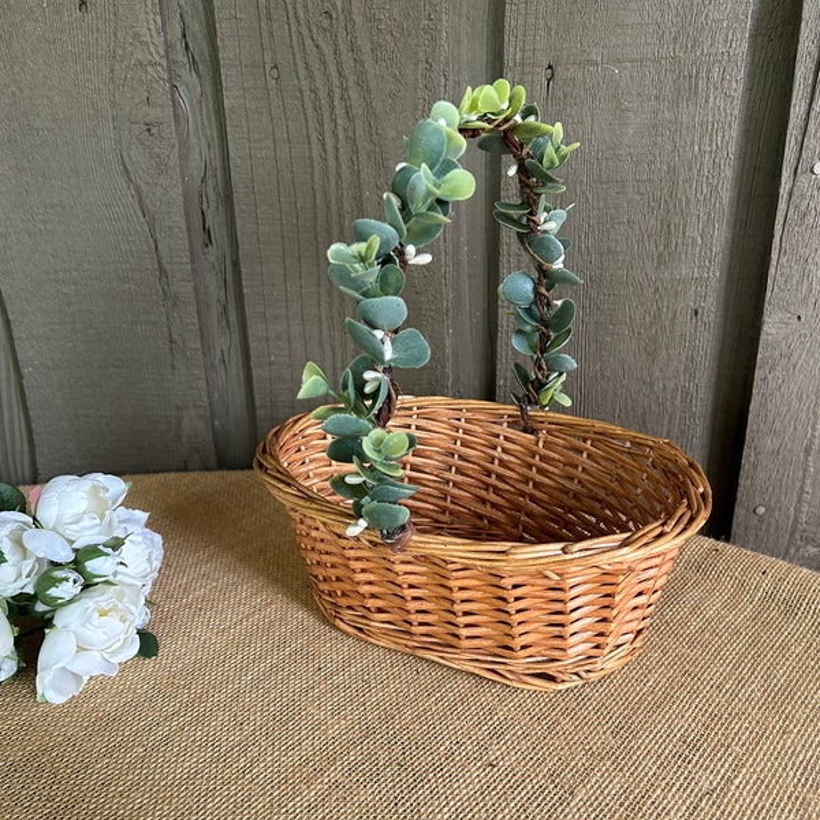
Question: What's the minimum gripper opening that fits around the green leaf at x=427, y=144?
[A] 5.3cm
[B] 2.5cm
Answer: [B]

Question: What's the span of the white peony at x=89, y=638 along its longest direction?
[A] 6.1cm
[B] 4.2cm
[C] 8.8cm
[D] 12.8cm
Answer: [C]

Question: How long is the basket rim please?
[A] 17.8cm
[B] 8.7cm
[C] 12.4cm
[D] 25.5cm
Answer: [D]

